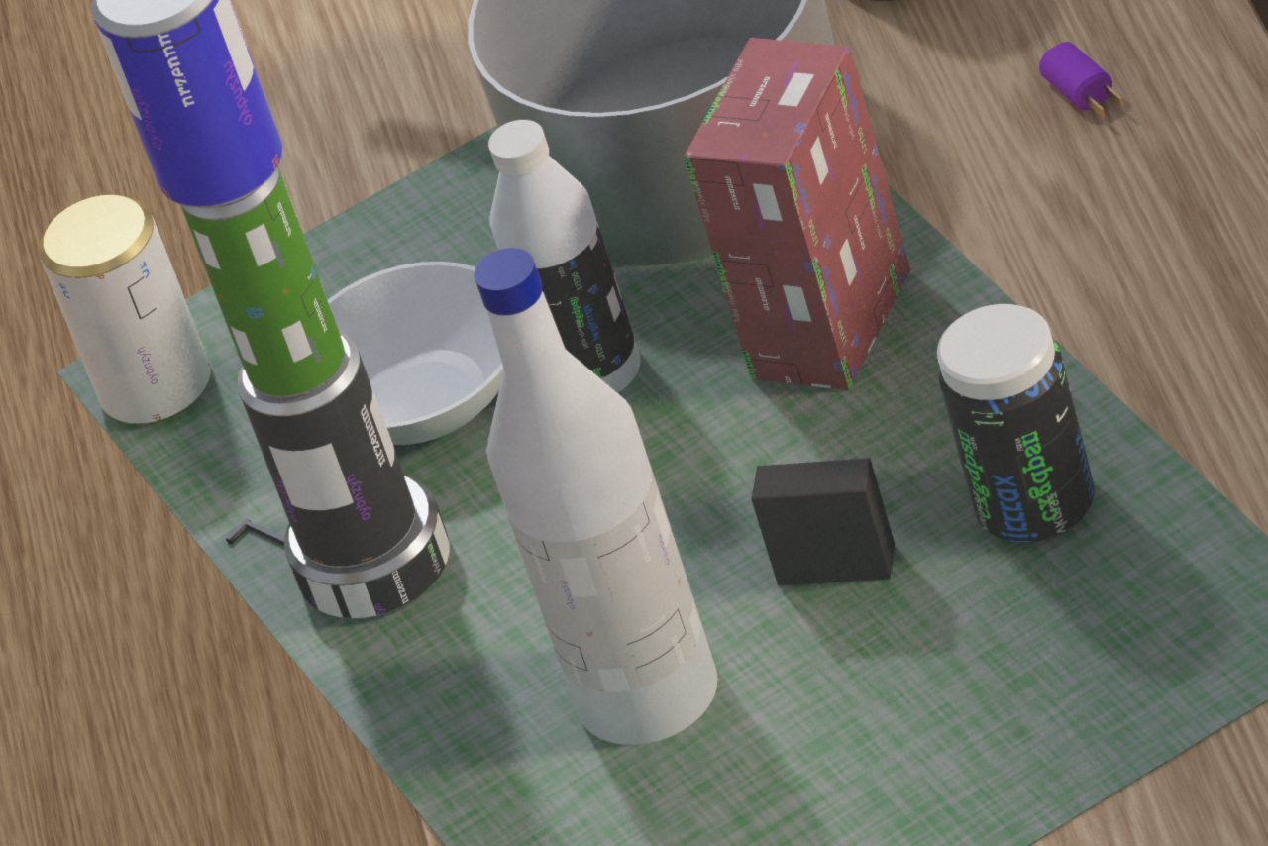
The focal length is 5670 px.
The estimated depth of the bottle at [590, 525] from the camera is 2.81 m.
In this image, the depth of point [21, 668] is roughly 4.20 m.
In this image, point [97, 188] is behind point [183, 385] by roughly 1.41 m.
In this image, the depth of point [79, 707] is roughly 4.16 m.
